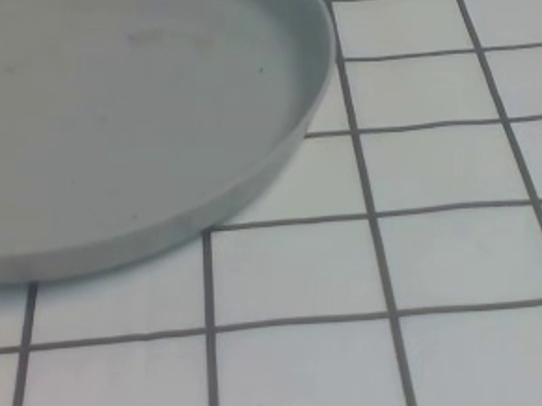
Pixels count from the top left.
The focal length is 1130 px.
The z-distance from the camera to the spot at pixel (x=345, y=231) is 0.327 metres.
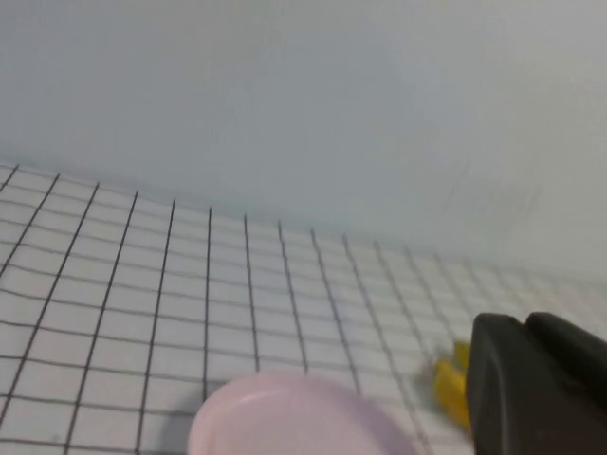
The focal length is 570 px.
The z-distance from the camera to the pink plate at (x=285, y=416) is 0.471 metres.
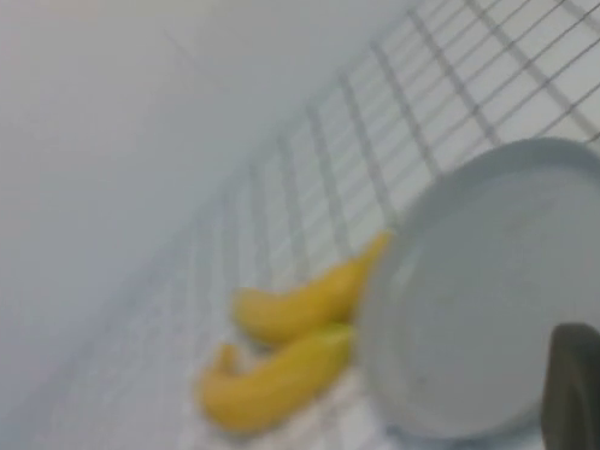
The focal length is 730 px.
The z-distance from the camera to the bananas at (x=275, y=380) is 0.488 metres.
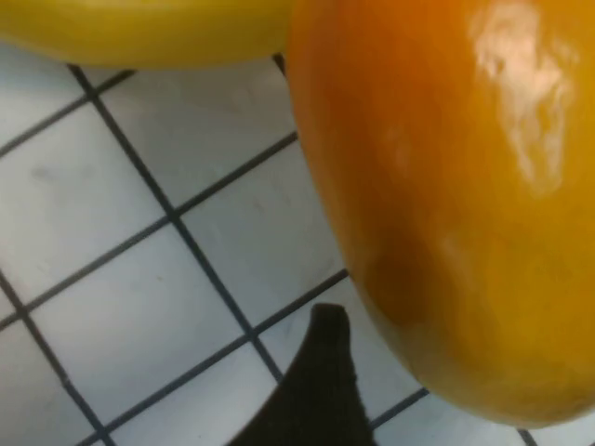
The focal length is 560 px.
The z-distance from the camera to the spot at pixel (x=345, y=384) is 0.061 metres.
